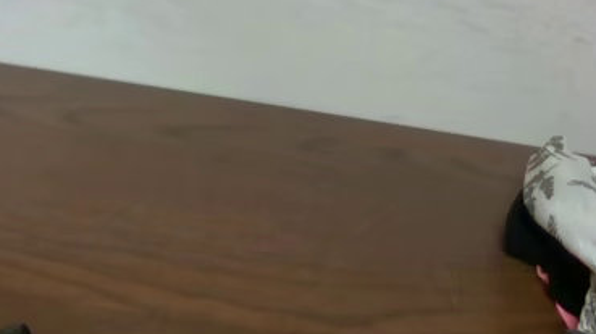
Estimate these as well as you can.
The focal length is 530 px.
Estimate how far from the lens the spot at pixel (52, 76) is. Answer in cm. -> Maybe 59 centimetres.
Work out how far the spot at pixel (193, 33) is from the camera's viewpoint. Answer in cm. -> The depth is 58 centimetres.
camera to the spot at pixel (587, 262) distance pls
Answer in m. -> Approximately 0.33 metres.
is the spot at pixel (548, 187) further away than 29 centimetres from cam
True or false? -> True.
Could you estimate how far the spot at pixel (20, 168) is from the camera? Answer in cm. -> I'd estimate 43 centimetres.
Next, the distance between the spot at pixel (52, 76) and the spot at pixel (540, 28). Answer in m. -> Close to 0.54 metres.
